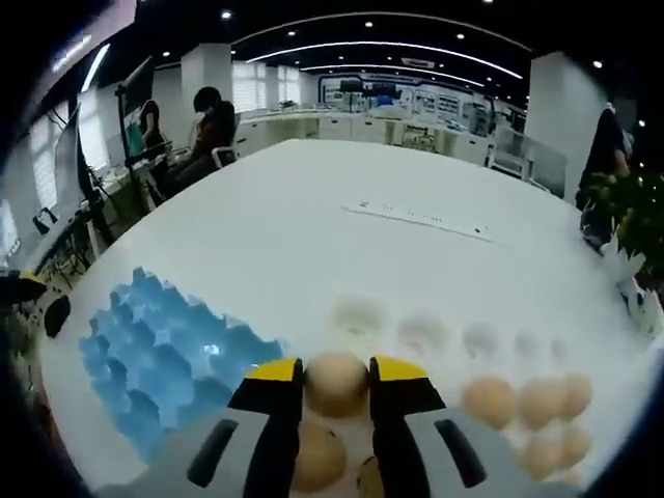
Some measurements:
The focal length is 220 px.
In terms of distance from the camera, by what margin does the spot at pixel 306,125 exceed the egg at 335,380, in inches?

129.0 inches

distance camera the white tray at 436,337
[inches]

6.0 inches

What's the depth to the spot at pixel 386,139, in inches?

89.5 inches

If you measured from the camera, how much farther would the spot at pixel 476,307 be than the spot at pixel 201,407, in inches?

3.9 inches

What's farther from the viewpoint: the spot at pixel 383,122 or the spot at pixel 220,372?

the spot at pixel 383,122

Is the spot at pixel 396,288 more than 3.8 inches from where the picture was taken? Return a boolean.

true

